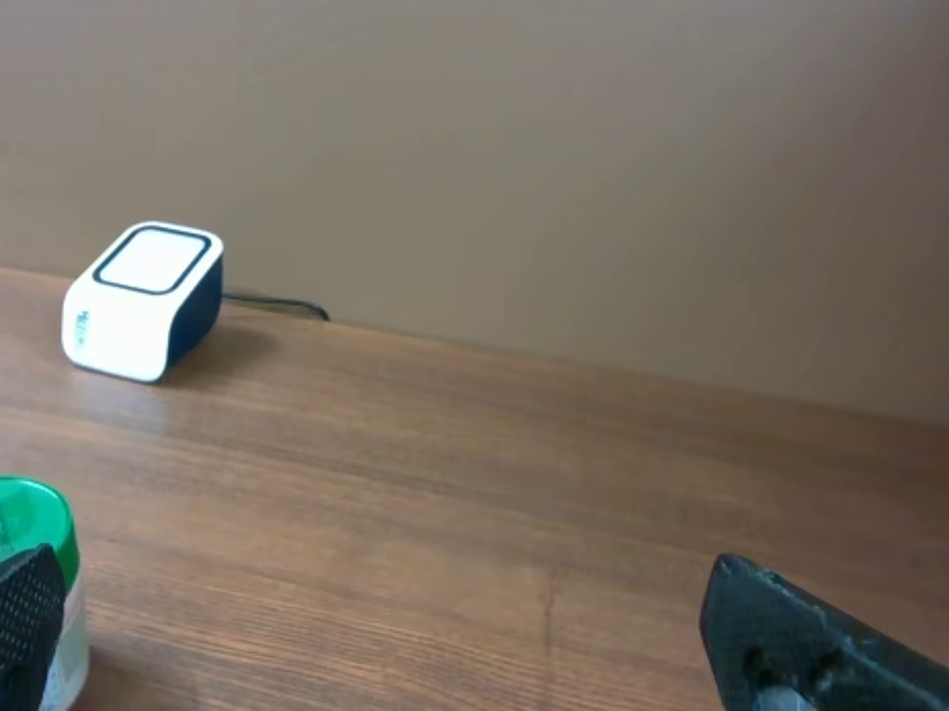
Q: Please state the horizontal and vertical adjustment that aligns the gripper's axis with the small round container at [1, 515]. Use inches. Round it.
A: 5 inches left, then 3 inches down.
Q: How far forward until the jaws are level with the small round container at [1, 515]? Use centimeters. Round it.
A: 12 centimeters.
